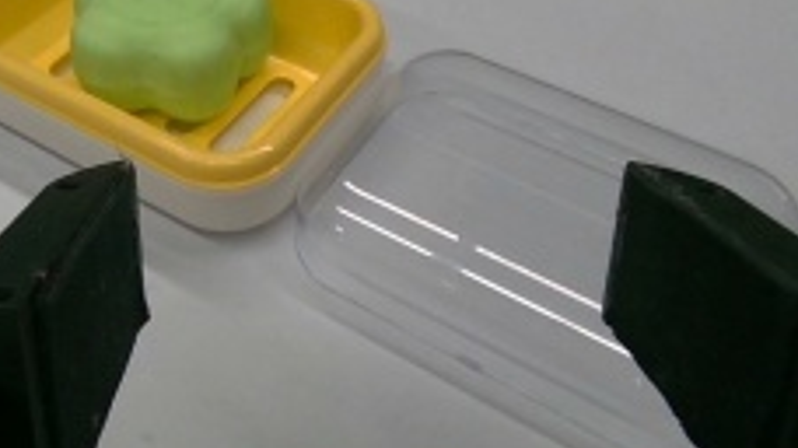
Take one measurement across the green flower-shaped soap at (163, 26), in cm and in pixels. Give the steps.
True size ≈ 6.3 cm
Endpoints: (73, 3), (266, 54)
Size in pixels = √((266 - 73)² + (54 - 3)²) = 200 px
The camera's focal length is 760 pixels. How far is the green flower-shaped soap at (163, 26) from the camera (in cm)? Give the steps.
Depth = focal length × true size / size in pixels = 760 × 6.3 / 200 = 23.9 cm
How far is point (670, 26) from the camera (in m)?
0.30
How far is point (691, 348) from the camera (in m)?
0.08
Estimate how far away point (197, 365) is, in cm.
20.6
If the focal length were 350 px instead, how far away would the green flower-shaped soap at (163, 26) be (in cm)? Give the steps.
Depth = focal length × true size / size in pixels = 350 × 6.3 / 200 = 11.0 cm
